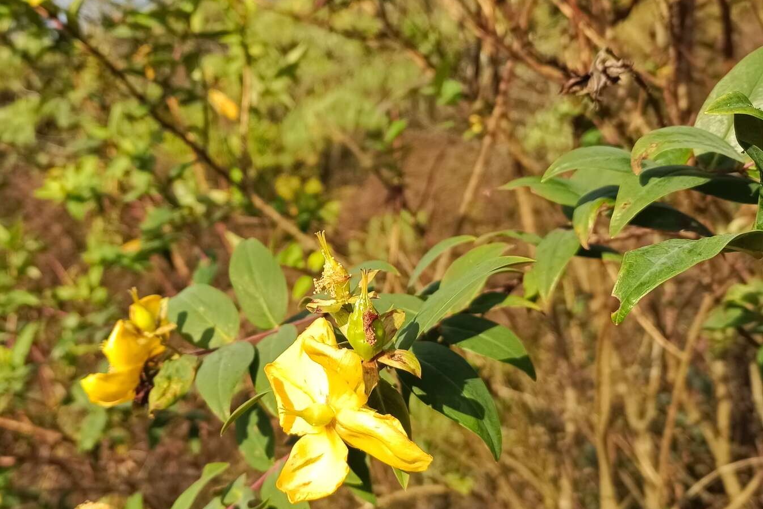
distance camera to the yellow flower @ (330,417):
0.16m.
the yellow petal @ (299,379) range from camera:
0.17m.
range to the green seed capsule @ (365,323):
0.16m.
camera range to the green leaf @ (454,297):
0.18m.
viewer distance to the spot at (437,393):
0.18m.
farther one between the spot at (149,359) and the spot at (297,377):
The spot at (149,359).
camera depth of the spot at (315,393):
0.17m.
